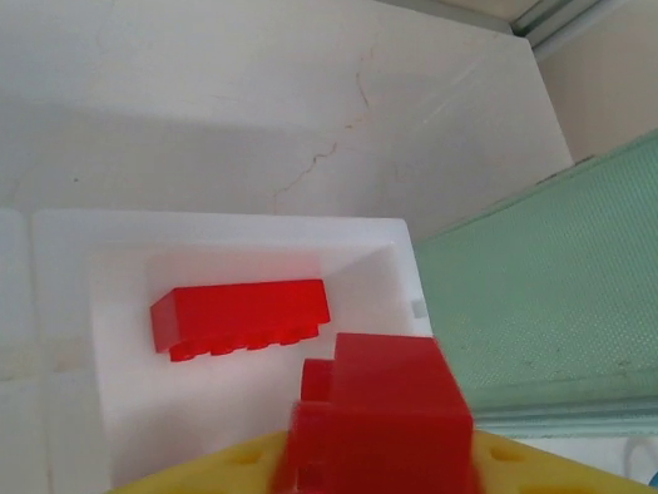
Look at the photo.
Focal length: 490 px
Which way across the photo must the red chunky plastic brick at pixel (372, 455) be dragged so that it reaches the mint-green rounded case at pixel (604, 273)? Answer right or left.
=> right
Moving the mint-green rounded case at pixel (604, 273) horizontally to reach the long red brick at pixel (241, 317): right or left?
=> left
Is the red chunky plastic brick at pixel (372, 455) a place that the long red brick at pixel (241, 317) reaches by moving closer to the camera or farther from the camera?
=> closer
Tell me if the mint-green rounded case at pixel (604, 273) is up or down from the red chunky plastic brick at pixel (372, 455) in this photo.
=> up
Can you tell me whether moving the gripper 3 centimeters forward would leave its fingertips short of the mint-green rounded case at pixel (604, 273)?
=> Yes.
